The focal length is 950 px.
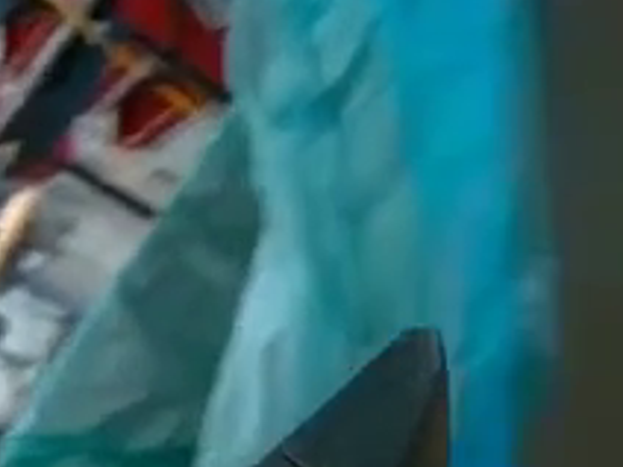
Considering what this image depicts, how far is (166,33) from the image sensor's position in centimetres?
366.8

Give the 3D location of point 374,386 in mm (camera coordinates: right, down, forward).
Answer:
(6, 13, 85)

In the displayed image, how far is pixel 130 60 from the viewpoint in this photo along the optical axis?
3230 mm

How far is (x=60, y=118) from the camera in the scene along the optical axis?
2.935m

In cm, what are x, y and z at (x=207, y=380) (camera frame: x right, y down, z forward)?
(-3.1, 4.7, 31.8)

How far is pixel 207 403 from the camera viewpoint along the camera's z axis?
0.317 m

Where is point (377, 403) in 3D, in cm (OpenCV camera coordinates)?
(0.6, 1.4, 8.1)

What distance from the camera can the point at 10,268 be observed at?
2.316m

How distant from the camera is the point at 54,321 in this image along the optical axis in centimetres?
268.6

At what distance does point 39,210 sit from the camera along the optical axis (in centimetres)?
239.9

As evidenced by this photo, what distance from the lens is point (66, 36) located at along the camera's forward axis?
9.395 ft

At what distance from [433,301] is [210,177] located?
176mm

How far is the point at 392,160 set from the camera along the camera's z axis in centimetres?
16.4
